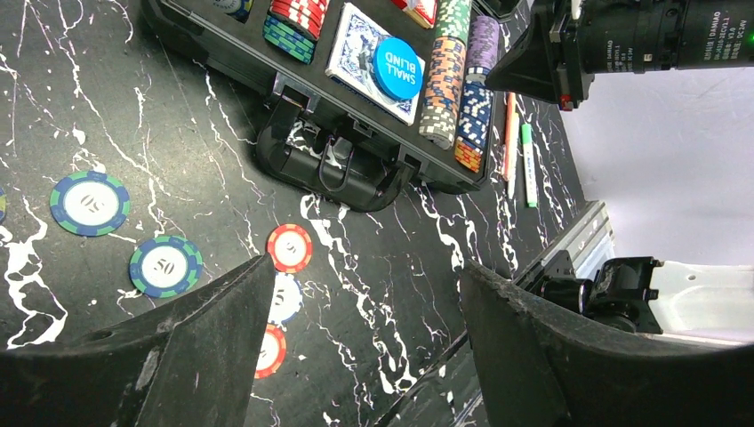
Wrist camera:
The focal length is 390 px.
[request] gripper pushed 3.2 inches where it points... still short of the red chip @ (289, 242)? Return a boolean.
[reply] True
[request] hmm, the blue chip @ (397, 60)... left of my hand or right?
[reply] Right.
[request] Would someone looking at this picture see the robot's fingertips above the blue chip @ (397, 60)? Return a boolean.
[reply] False.
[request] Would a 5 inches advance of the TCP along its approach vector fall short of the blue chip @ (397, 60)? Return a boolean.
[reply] True
